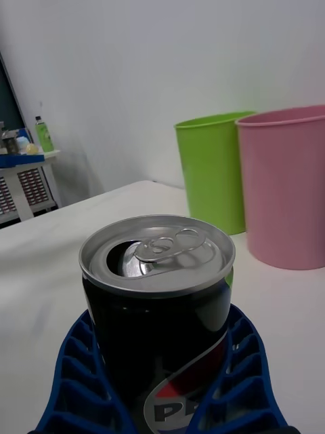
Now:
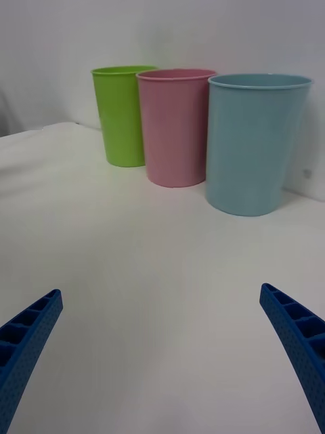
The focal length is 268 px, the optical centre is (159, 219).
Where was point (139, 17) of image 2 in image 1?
[228, 60]
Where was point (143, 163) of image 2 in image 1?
[243, 230]
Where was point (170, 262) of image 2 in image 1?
out of view
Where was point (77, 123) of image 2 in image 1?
[154, 181]
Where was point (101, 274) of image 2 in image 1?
out of view
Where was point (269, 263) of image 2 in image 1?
out of view
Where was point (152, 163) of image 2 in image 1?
[259, 234]
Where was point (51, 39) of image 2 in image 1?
[130, 102]
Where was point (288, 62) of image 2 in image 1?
out of view
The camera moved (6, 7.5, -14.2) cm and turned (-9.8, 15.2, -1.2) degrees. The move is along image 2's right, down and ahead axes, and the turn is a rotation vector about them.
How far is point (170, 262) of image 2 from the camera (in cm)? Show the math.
Same point in image 1: out of view, so can't triangulate
Depth by eye ≈ 40.1 cm
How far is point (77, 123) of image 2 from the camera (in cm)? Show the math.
Same point in image 1: (154, 181)
Lens distortion: small
Corrected for the turn = (154, 181) rotated by (9.8, -15.2, 1.2) degrees = (80, 129)
Shift in y = 129 − 123 = 6 px, too small to triangulate
Depth by eye ≈ 107.5 cm
